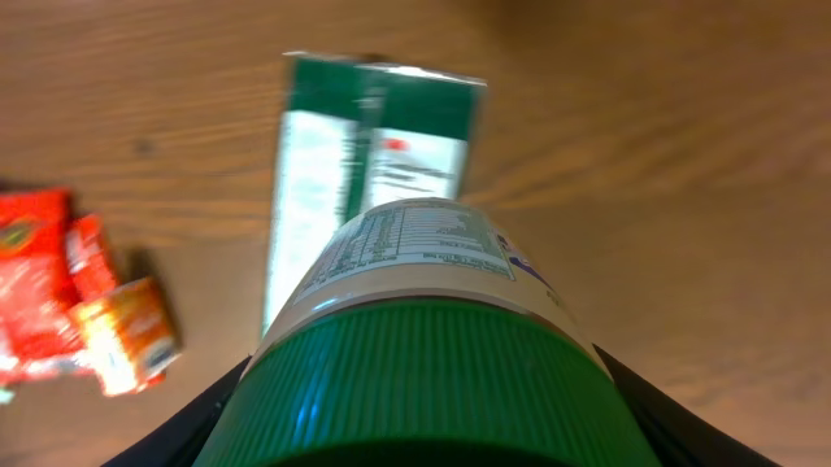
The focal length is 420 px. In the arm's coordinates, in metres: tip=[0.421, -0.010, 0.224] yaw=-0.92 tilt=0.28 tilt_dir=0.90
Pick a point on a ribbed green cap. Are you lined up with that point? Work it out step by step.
Ribbed green cap: at (417, 382)
Where the gripper would land: (434, 228)
Offset right in the picture ≈ 0.004 m
Offset up in the picture ≈ 0.021 m (measured parallel to the ground, though from here the point appears below the landing spot)
Picture right, in the arm's axes = (cos(yaw), sin(yaw)) = (cos(-0.92), sin(-0.92)) = (0.606, -0.796)
Picture up, in the arm's axes = (-sin(yaw), cos(yaw)) = (0.796, 0.606)
Move = offset right × picture right + offset up × picture up = 0.004 × (0.606, -0.796) + 0.021 × (0.796, 0.606) = (0.019, 0.010) m
Target = tip + move = (0.421, -0.010) + (0.019, 0.010) = (0.440, 0.000) m
Length of the move = √(0.019² + 0.010²) = 0.021 m
Lined up (within 0.02 m)? 0.021 ≥ 0.02, so no
